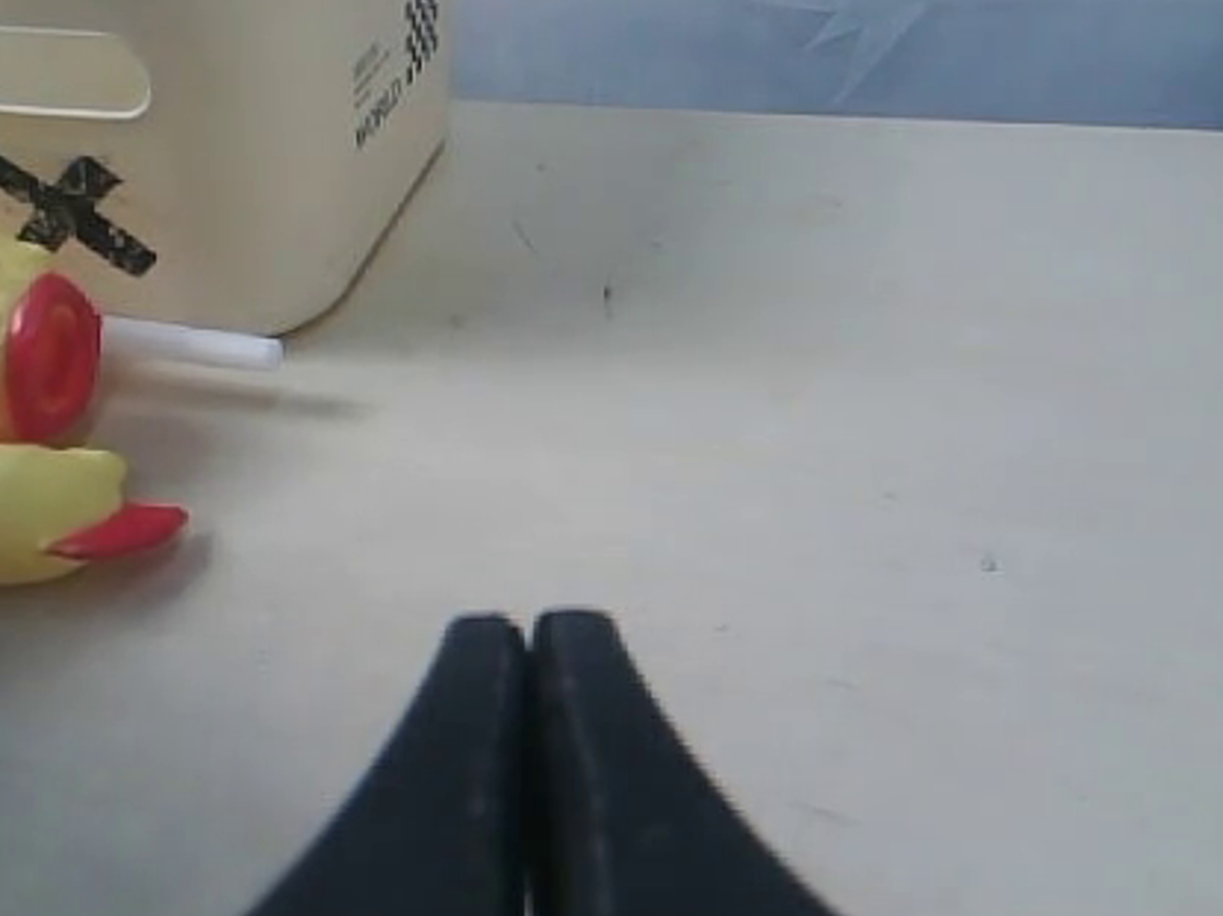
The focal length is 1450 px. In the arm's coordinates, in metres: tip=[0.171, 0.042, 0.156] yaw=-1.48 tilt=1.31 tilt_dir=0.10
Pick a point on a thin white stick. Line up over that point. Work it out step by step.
Thin white stick: at (193, 349)
Where the gripper would land: below the picture
Offset right in the picture ~ -0.118 m
Offset up in the picture ~ 0.328 m
Picture right, in the arm's axes = (cos(yaw), sin(yaw)) = (cos(-1.48), sin(-1.48)) = (0.091, -0.996)
Picture up, in the arm's axes = (-sin(yaw), cos(yaw)) = (0.996, 0.091)
Move = offset right * picture right + offset up * picture up = -0.118 * (0.091, -0.996) + 0.328 * (0.996, 0.091) = (0.316, 0.147) m
Goal = tip + move = (0.171, 0.042) + (0.316, 0.147) = (0.487, 0.189) m
Length of the move = sqrt(0.316**2 + 0.147**2) = 0.349 m
Lined up before the move (within 0.02 m)? 0.349 >= 0.02, so no
